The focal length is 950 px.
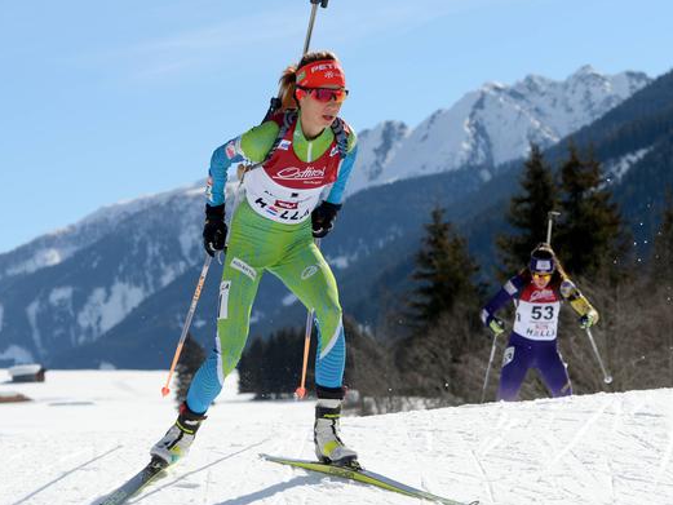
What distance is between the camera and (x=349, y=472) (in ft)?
18.2

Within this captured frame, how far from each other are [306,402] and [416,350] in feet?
60.4

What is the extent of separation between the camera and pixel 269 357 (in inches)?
2717

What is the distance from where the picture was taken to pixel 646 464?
5.76 m

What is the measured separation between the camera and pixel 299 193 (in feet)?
18.8

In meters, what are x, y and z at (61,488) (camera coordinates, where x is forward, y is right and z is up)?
(5.66, -1.65, -1.42)

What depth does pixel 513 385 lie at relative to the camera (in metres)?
10.9

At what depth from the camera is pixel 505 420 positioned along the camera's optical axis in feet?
23.9

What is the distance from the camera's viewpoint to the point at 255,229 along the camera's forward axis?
18.9 ft

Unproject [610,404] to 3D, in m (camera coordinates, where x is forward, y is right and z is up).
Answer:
(7.60, 2.19, -1.22)

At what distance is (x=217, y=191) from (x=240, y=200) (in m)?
0.16

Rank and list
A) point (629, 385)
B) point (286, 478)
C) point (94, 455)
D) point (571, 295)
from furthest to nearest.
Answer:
point (629, 385)
point (571, 295)
point (94, 455)
point (286, 478)

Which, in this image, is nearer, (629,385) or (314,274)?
(314,274)

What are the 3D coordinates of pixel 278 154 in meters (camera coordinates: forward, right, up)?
(5.64, -0.35, 0.59)

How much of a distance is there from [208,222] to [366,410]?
30.5 metres

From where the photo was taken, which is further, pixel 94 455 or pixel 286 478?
pixel 94 455

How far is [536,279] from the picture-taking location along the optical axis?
10.9 m

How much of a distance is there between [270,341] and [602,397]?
202ft

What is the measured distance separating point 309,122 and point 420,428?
2822 mm

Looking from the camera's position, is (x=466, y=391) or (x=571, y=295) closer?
(x=571, y=295)

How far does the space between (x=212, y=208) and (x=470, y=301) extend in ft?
101

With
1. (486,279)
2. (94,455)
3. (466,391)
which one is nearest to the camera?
(94,455)

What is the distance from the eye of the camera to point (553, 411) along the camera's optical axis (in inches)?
295
